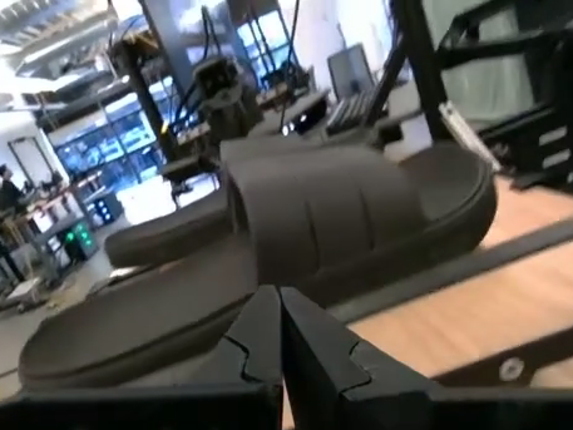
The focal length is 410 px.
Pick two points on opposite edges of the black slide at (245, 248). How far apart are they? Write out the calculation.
True size ~ 26.9 cm
Endpoints: (43, 323), (482, 162)
Size in the image = sqrt((482 - 43)**2 + (323 - 162)**2) = 468 px
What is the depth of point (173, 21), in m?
1.103
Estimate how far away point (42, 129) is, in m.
5.010
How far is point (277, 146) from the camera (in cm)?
37.3
